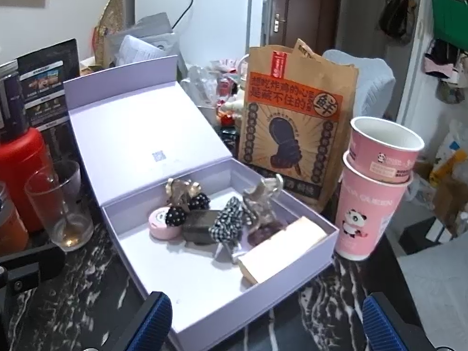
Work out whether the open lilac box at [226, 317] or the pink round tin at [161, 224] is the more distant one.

pink round tin

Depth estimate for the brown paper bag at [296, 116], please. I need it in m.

0.386

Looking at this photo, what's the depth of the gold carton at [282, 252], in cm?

32.1

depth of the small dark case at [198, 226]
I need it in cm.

36.3

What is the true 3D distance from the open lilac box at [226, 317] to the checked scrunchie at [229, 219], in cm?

13.1

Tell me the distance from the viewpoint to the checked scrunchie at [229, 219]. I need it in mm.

353

